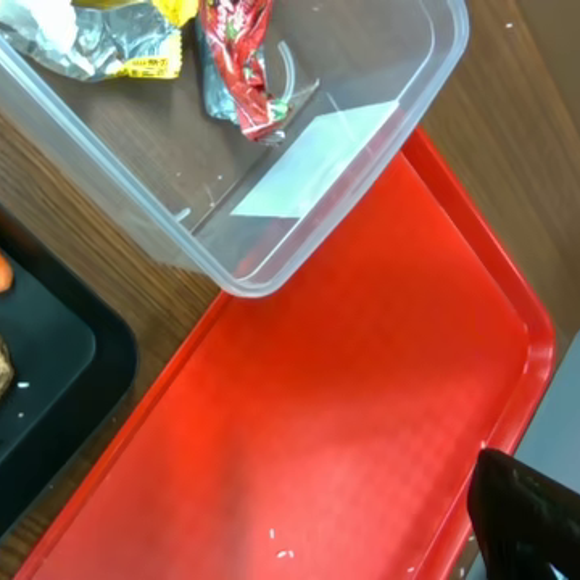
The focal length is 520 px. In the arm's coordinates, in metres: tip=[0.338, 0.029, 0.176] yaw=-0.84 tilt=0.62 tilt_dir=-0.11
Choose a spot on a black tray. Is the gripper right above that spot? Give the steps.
Black tray: at (36, 314)
Spot straight below the gripper: (44, 339)
Error right in the image ≈ -0.004 m
Error up in the image ≈ 0.013 m
Image right, in the arm's axes = (cos(yaw), sin(yaw)) = (cos(-0.84), sin(-0.84)) = (0.667, -0.745)
Image up, in the arm's axes = (-sin(yaw), cos(yaw)) = (0.745, 0.667)
Move = error right · image right + error up · image up = -0.004 · (0.667, -0.745) + 0.013 · (0.745, 0.667) = (0.007, 0.012) m
New position = tip + move = (0.338, 0.029) + (0.007, 0.012) = (0.345, 0.041) m
Length of the move = √(0.007² + 0.012²) = 0.014 m
Lined up (within 0.02 m)? 0.014 < 0.02, so yes
